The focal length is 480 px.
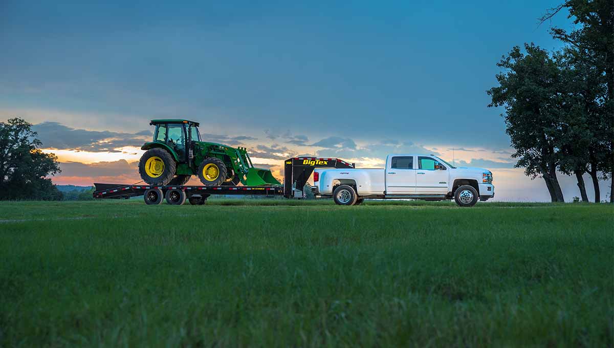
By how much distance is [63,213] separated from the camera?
16.2 metres

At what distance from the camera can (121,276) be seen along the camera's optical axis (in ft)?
17.3

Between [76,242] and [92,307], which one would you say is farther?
[76,242]

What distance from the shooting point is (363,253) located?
6.30 metres

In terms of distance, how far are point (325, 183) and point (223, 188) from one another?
5009 mm

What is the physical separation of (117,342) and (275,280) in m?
1.79

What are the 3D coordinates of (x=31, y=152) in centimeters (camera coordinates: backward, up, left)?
(-4881, 216, 2803)

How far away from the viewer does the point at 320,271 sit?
16.6 feet

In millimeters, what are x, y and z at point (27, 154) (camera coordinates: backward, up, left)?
(-47656, 1906, 27720)

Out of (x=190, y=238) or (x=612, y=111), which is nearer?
(x=190, y=238)

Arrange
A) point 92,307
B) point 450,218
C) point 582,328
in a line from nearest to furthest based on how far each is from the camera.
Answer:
point 582,328
point 92,307
point 450,218

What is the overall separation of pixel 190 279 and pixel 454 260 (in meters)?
3.06

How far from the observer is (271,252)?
6379mm

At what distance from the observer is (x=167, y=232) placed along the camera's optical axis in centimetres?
918

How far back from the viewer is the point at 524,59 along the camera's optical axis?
32.8m

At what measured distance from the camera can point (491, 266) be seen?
5516mm

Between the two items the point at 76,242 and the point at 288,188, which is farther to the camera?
the point at 288,188

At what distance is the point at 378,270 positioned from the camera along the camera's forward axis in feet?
16.8

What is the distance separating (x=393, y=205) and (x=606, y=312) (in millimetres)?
17878

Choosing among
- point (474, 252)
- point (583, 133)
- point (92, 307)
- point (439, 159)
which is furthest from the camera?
point (583, 133)

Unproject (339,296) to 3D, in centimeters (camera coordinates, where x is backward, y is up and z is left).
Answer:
(-422, -108, -29)

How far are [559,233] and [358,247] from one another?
4.35 meters

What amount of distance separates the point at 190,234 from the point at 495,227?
6208 mm
